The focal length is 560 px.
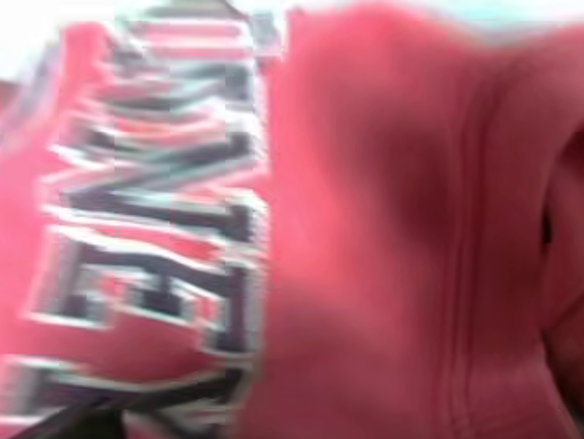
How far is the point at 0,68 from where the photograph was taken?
1.173ft

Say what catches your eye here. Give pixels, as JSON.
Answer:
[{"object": "T-shirt", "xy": [409, 222]}]

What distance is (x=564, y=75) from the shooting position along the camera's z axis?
107mm

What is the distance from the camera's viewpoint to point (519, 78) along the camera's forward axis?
0.366 feet

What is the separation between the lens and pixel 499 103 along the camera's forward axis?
4.45 inches

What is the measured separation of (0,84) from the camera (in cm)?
35.8

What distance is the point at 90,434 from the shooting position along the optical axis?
0.09m
